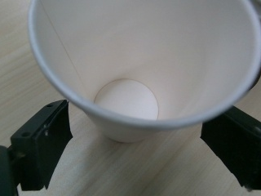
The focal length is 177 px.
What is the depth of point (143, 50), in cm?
13.4
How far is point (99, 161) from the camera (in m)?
0.144
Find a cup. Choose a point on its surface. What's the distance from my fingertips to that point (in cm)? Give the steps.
Where the fingertips would meet: at (135, 108), depth ≈ 11.2 cm
Cup: at (146, 61), depth ≈ 14.2 cm
Ahead = object depth − fingertip depth = 14.2 − 11.2 = 3.0 cm
Right of the fingertips ≈ 1.2 cm
Down from the fingertips ≈ -3.6 cm
Straight-line distance = √(ahead² + right² + down²) = √(3.0² + 1.2² + (-3.6)²) = 4.8 cm
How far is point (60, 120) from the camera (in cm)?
8.4
